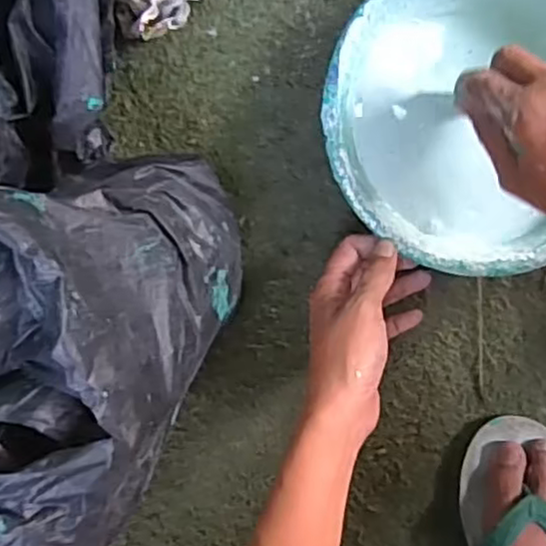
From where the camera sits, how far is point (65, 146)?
0.402 metres

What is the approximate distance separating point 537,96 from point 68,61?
0.245 m

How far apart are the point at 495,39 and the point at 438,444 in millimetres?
302

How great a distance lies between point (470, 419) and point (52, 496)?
1.073ft

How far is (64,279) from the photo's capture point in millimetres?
293

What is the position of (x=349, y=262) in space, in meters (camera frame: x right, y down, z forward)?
(0.051, -0.006, 0.444)

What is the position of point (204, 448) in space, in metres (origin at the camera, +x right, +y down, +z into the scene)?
(-0.049, 0.132, 0.520)

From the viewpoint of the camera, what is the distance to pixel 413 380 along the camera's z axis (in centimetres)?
50.7

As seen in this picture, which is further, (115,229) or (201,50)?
(201,50)

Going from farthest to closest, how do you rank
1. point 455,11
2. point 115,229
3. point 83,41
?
1. point 455,11
2. point 83,41
3. point 115,229

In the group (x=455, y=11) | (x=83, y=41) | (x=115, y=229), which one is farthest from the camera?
(x=455, y=11)

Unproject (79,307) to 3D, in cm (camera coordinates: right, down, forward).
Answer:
(-7.8, 1.5, 29.7)

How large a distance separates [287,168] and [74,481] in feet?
0.943

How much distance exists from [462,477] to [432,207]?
20.7 centimetres

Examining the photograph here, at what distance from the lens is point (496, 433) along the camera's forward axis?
50.1cm

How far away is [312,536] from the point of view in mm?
368

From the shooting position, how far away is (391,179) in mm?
464

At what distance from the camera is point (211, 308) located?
1.470ft

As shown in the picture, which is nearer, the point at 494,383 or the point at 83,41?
the point at 83,41

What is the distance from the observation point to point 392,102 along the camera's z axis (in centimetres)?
45.7

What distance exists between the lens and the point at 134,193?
397mm

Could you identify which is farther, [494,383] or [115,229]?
[494,383]

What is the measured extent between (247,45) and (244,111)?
0.045 meters
